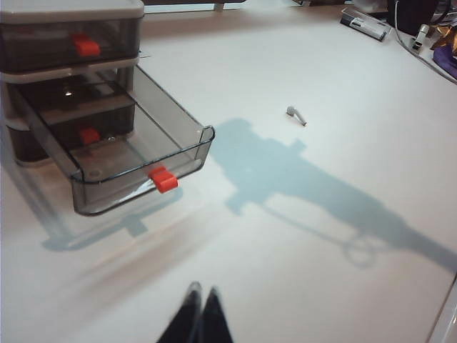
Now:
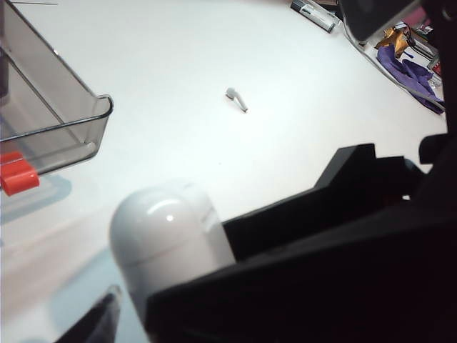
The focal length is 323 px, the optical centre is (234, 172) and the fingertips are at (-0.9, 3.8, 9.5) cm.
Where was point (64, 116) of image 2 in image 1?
[181, 143]
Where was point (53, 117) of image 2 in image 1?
[174, 145]
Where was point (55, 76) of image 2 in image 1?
[173, 115]
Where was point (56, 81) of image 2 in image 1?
[174, 118]
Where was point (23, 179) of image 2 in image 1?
[170, 182]
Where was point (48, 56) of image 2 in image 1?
[167, 101]
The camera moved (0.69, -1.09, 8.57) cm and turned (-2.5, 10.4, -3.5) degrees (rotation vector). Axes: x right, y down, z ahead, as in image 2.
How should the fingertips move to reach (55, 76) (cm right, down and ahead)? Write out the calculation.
Match in image 1: (173, 115)
Lens distortion: small
With the camera's turn undone = (173, 115) rotated by (2.5, -10.4, 3.5) degrees = (113, 91)
Shift in x = 113 - 55 = 58 px
Pixels from centre = 113 - 234 = -121 px
Depth = (focal length · move right - pixels from centre · move ahead) / shift = (323 · 0.69 - (-121) · 8.57) / 58 = (222.87 - (-1036.97)) / 58 = 1259.84 / 58 = 21.7 cm
Right of the camera = (x - centre x) · depth / focal length = (55 - 234) · 21.7 / 323 = -12.0 cm
Down from the camera = (y - centre y) · depth / focal length = (76 - 172) · 21.7 / 323 = -6.4 cm
Offset = (right, down, depth) - fingertips = (-12.0, -6.4, 21.7) - (-0.9, 3.8, 9.5) = (-11.1, -10.2, 12.2) cm
If I closed now, would that point be between the fingertips? no
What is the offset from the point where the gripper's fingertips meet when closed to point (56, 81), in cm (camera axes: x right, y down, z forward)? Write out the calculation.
Match in image 1: (174, 118)
Lens distortion: small
With the camera's turn undone = (174, 118) rotated by (2.5, -10.4, 3.5) degrees = (114, 95)
Shift in x = 114 - 56 = 58 px
Pixels from centre = 114 - 234 = -120 px
Depth = (focal length · move right - pixels from centre · move ahead) / shift = (323 · 0.69 - (-120) · 8.57) / 58 = (222.87 - (-1028.4)) / 58 = 1251.27 / 58 = 21.6 cm
Right of the camera = (x - centre x) · depth / focal length = (56 - 234) · 21.6 / 323 = -11.9 cm
Down from the camera = (y - centre y) · depth / focal length = (81 - 172) · 21.6 / 323 = -6.1 cm
Offset = (right, down, depth) - fingertips = (-11.9, -6.1, 21.6) - (-0.9, 3.8, 9.5) = (-11.0, -9.9, 12.1) cm
If I closed now, would that point be between the fingertips? no
